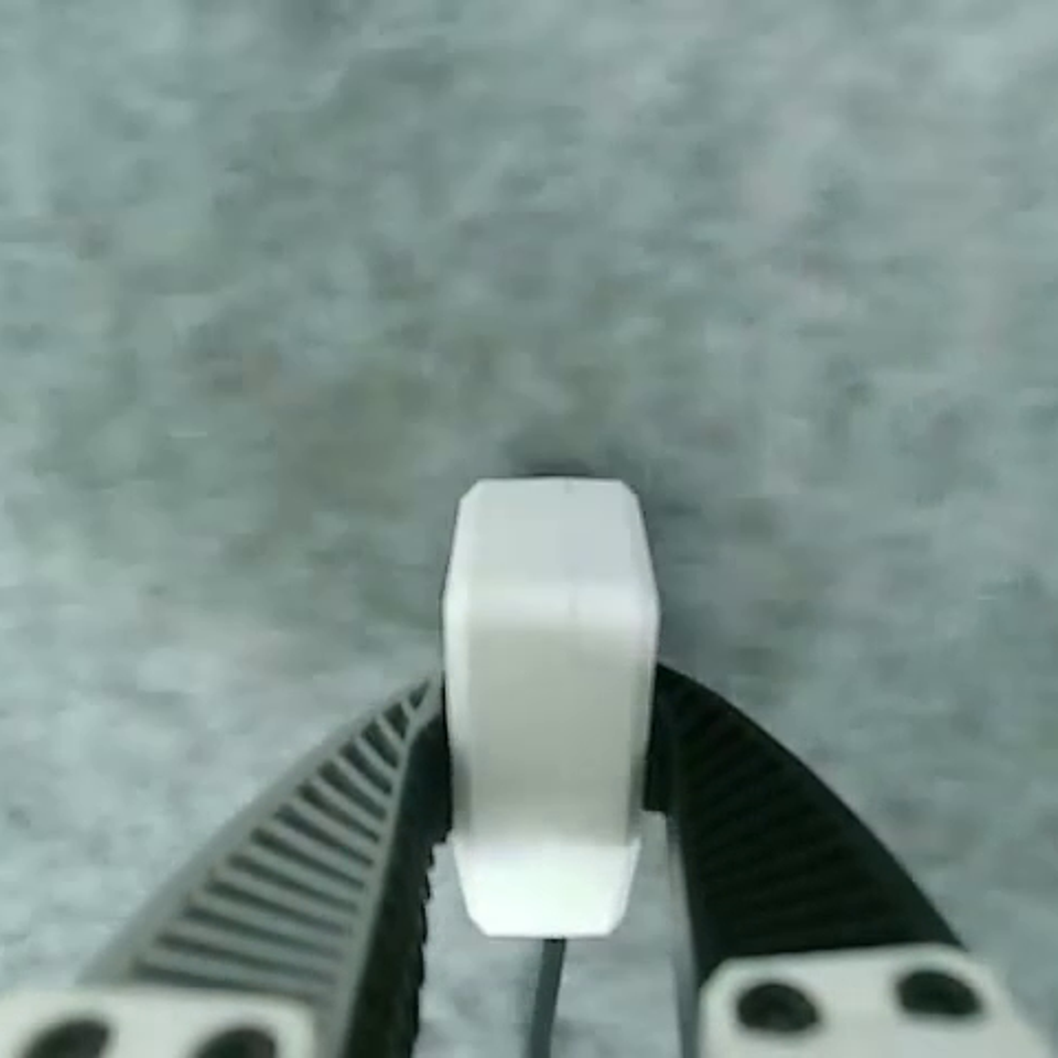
- the clamped white block_width: 22 mm
- length (the clamped white block): 57 mm
